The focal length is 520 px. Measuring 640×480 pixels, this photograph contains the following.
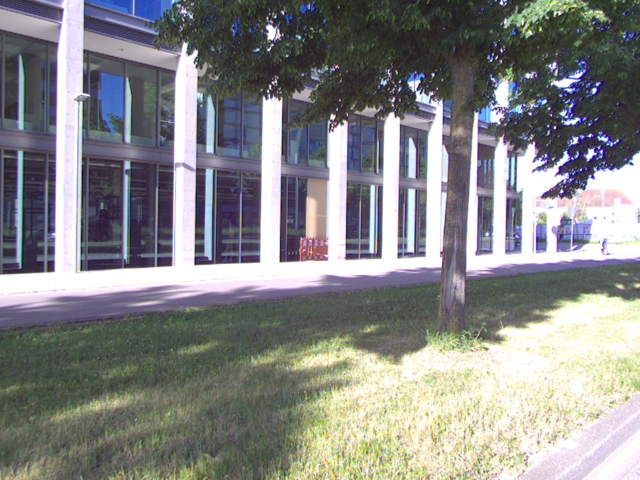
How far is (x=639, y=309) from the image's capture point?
9.76 meters

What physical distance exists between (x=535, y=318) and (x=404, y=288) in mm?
5020

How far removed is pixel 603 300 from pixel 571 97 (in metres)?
6.22

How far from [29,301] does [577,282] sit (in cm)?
1344

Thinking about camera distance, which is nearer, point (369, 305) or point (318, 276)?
point (369, 305)

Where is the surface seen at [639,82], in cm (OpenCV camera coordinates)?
(689, -333, 1227)

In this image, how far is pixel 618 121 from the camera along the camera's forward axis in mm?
12892

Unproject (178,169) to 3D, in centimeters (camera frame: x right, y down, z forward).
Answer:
(-449, -214, 1596)

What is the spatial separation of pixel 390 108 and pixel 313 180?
14846 millimetres

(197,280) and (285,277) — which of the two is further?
(285,277)

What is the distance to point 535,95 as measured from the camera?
48.4ft

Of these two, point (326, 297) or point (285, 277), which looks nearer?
point (326, 297)

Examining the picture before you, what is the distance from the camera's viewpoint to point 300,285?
12.5 meters

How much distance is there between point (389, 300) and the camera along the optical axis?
33.8 ft

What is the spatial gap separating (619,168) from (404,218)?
40.5ft

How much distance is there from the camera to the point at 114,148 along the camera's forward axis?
1592cm

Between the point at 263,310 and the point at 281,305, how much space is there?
2.46ft

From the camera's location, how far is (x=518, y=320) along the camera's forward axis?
8.61 m

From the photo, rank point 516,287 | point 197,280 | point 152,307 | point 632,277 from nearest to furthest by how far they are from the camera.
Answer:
point 152,307 < point 197,280 < point 516,287 < point 632,277

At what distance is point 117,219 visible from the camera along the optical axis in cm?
1614

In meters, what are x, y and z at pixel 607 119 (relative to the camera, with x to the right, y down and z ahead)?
(6.62, -2.70, 13.02)

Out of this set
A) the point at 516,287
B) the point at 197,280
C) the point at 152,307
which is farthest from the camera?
the point at 516,287

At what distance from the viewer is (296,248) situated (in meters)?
23.0
